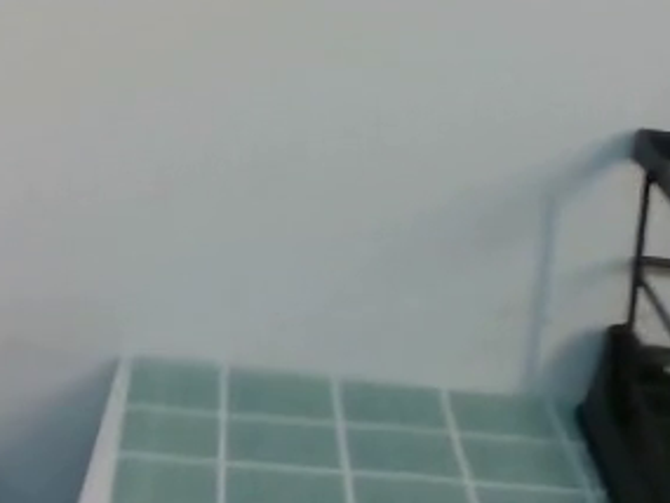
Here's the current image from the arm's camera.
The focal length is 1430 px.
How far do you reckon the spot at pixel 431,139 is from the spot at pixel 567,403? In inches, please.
5.6 inches
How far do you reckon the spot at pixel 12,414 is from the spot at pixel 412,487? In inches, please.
7.8 inches
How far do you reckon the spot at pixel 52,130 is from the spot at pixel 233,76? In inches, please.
3.1 inches
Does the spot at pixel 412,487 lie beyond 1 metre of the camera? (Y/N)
N
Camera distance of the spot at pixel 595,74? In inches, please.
23.8 inches
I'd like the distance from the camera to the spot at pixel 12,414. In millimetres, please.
650 millimetres
